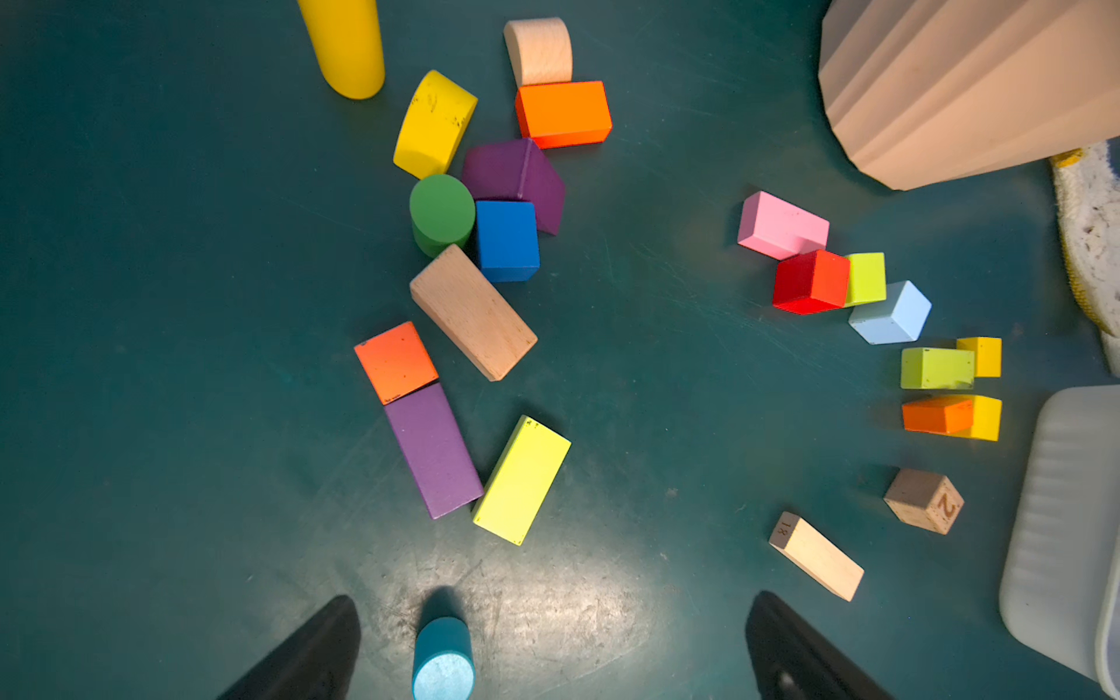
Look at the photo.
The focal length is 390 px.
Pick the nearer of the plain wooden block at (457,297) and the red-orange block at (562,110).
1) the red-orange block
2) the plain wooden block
2)
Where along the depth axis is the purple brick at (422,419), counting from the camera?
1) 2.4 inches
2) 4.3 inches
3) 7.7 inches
3)
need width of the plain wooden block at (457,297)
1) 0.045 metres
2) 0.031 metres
2)
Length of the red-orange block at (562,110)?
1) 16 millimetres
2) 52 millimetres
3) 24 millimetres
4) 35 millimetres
2)
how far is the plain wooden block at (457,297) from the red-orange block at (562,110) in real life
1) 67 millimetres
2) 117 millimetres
2)
